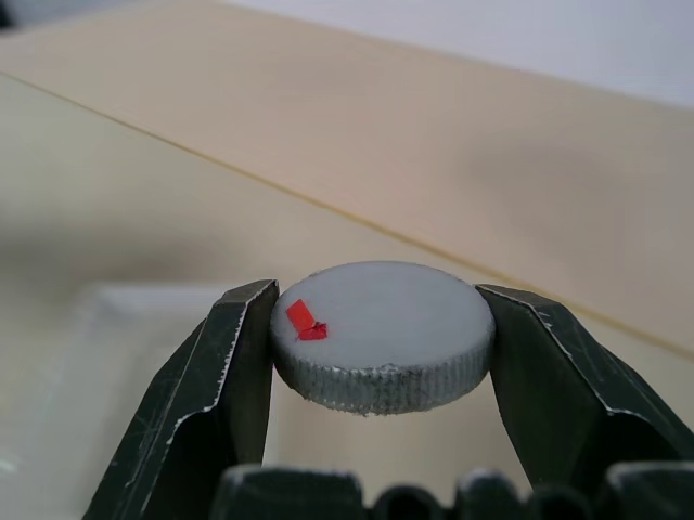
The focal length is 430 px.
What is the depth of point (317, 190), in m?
0.361
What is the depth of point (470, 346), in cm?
7.8
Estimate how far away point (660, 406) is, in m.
0.060
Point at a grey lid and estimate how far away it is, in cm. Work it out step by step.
Pixel: (406, 347)
Edge pixels: (273, 338), (492, 338)
Size in the image = 492 − 273 = 219 px
Real size ≈ 4.2 cm
Depth = focal length × real size ÷ size in the image = 430 × 4.2 ÷ 219 = 8.2 cm
